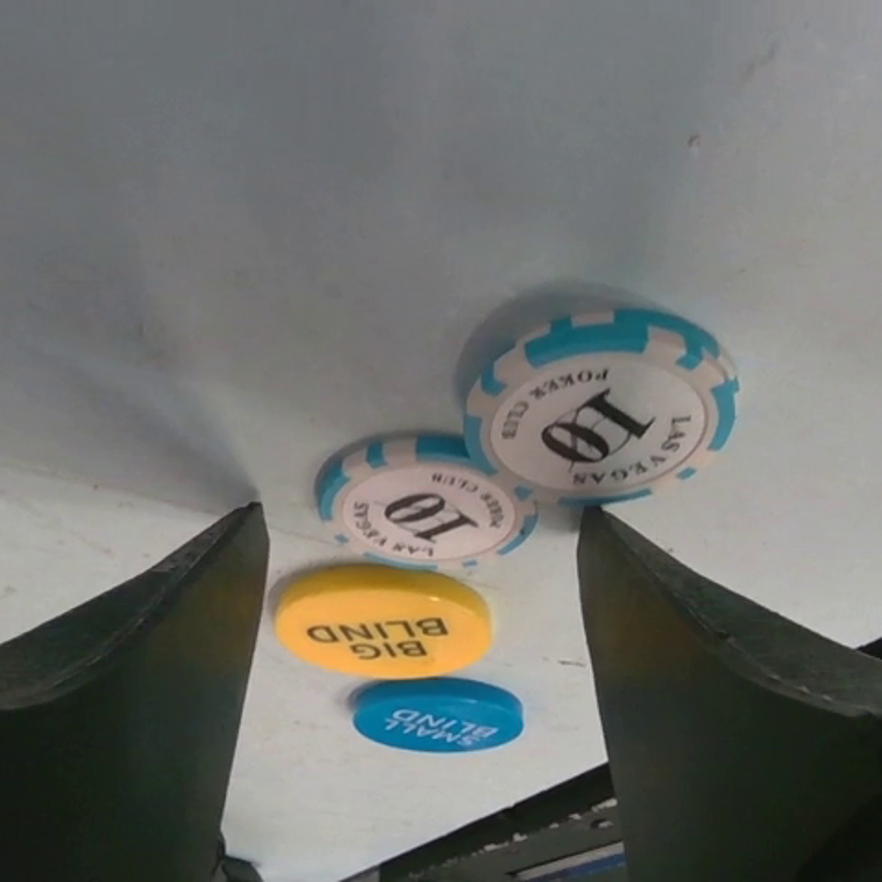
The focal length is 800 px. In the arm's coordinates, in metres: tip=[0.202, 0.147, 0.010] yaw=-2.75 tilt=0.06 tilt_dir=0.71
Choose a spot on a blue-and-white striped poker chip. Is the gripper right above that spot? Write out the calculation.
Blue-and-white striped poker chip: at (419, 513)
Spot straight below the gripper: (420, 527)
Error right in the picture: about 0.000 m
Error up in the picture: about 0.005 m
Picture right, in the arm's axes = (cos(yaw), sin(yaw)) = (cos(-2.75), sin(-2.75)) = (-0.924, -0.382)
Picture up, in the arm's axes = (-sin(yaw), cos(yaw)) = (0.382, -0.924)
Move = error right * picture right + error up * picture up = 0.000 * (-0.924, -0.382) + 0.005 * (0.382, -0.924) = (0.002, -0.005) m
Goal = tip + move = (0.202, 0.147) + (0.002, -0.005) = (0.204, 0.142) m
Length of the move = sqrt(0.002^2 + (-0.005)^2) = 0.005 m
Lined up (within 0.02 m)? 0.005 < 0.02, so yes
